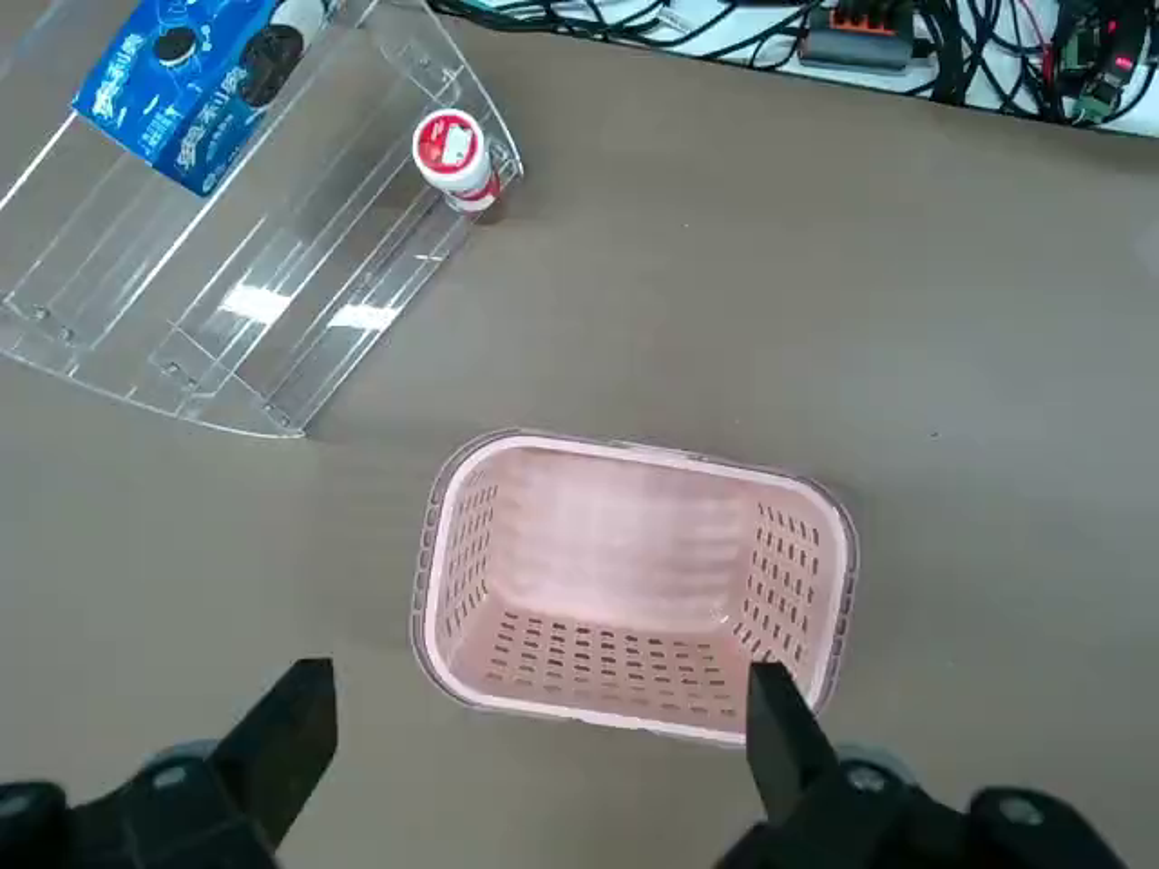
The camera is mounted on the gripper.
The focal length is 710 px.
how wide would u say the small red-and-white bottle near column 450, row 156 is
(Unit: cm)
5.4
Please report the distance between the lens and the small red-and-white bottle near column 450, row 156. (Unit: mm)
519
